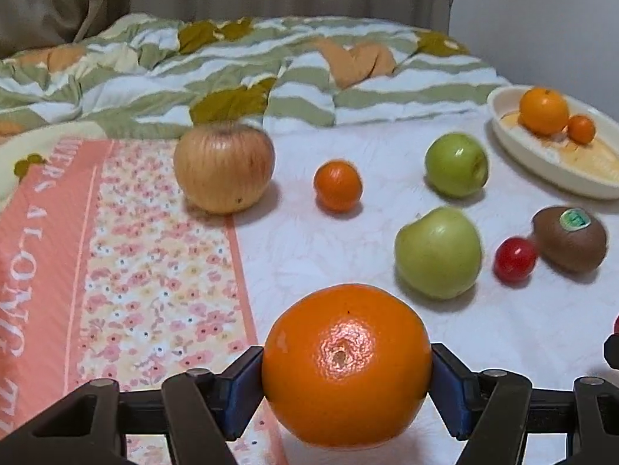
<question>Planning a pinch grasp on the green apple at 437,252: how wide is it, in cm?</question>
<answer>5.3 centimeters</answer>
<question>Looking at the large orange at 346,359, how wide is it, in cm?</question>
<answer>5.3 centimeters</answer>
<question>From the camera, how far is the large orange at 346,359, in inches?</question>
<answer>4.9 inches</answer>
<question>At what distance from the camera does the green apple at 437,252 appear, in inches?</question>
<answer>9.8 inches</answer>
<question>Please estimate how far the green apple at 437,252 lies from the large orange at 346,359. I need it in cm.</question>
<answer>13.9 centimeters</answer>
